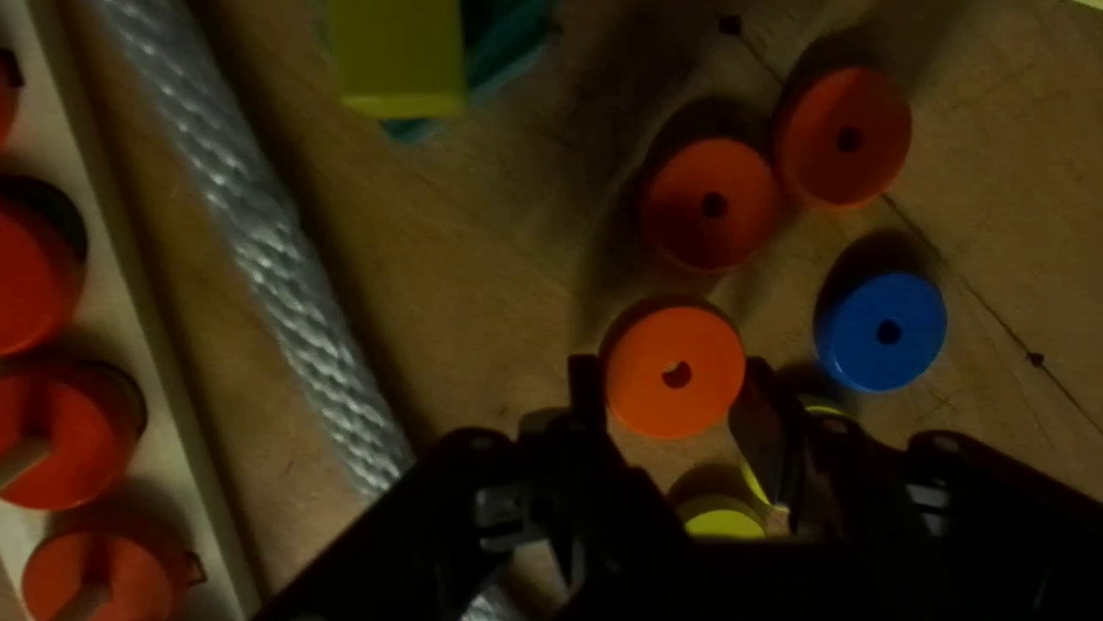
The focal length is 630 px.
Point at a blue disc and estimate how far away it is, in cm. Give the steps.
Position in the image: (882, 326)
Endpoints: (827, 372), (941, 296)
Size in pixels = √((941 − 827)² + (372 − 296)²) = 137 px
Actual size ≈ 3.7 cm
Distance from the camera = focal length × actual size ÷ size in pixels = 630 × 3.7 ÷ 137 = 17.0 cm
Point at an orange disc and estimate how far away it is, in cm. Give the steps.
Position in the image: (844, 122)
Endpoints: (773, 137), (911, 137)
Size in pixels = 911 − 773 = 138 px
Actual size ≈ 3.5 cm
Distance from the camera = focal length × actual size ÷ size in pixels = 630 × 3.5 ÷ 138 = 16.0 cm
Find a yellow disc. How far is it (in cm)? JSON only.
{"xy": [718, 516], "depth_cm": 18.8}
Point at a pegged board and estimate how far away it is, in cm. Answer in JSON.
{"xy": [113, 335], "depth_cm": 15.4}
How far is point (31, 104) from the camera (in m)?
0.141
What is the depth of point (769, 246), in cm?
17.8
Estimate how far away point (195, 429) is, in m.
0.169
